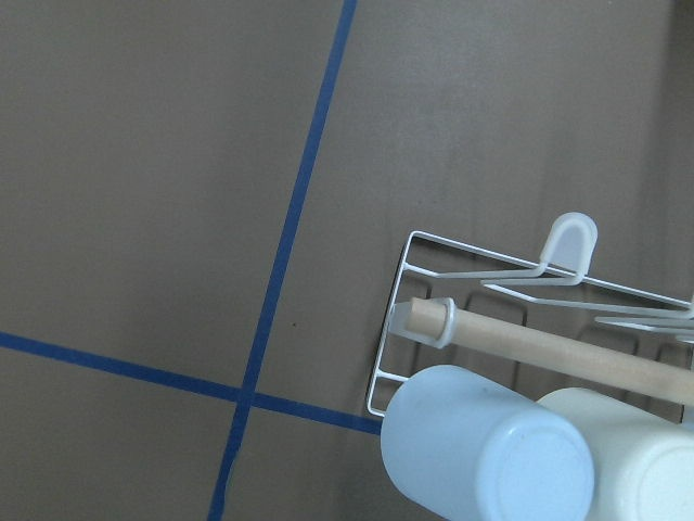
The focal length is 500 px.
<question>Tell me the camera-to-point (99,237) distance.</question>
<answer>36.2 centimeters</answer>
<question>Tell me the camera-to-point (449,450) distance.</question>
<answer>21.8 centimeters</answer>
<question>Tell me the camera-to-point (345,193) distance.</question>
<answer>37.3 centimeters</answer>
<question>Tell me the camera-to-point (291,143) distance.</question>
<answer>37.6 centimeters</answer>
